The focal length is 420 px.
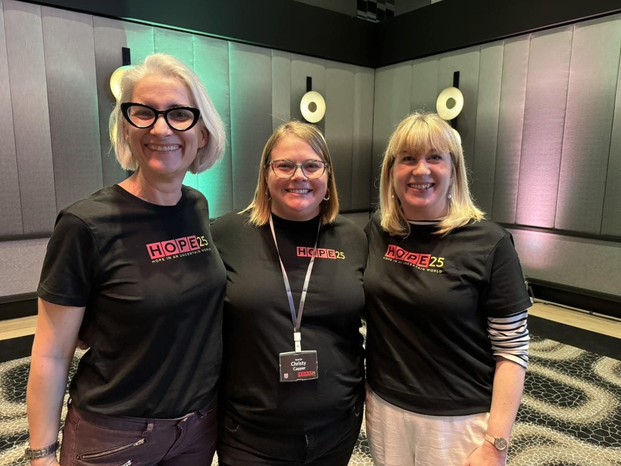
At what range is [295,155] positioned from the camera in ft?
4.53

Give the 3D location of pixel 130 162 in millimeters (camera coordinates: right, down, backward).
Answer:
(-547, -212, -1265)

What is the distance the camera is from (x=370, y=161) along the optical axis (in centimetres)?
645

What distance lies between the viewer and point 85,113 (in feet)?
13.3

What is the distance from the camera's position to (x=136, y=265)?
1088 millimetres

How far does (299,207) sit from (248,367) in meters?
0.52

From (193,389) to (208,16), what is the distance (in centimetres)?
447

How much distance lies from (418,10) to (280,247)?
17.2 ft

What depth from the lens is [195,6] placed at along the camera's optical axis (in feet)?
14.6

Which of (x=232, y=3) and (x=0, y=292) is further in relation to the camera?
(x=232, y=3)

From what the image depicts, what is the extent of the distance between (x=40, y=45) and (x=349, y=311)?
4012 millimetres

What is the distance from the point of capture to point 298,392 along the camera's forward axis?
48.9 inches

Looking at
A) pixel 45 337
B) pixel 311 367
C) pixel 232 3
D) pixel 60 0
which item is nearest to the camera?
pixel 45 337

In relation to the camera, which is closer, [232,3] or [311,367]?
[311,367]

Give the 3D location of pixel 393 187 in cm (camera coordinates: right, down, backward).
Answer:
(29, -16, -146)

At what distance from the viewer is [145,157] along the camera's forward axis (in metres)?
1.13

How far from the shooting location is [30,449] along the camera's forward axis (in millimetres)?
1045

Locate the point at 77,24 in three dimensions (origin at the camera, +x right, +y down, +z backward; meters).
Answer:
(-2.17, -1.94, -3.88)

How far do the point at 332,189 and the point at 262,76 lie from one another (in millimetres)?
4093

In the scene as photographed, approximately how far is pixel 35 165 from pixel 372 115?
4450mm

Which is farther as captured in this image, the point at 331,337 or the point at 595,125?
the point at 595,125

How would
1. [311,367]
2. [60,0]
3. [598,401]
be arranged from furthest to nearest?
[60,0] > [598,401] > [311,367]

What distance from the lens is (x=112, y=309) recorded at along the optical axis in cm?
106
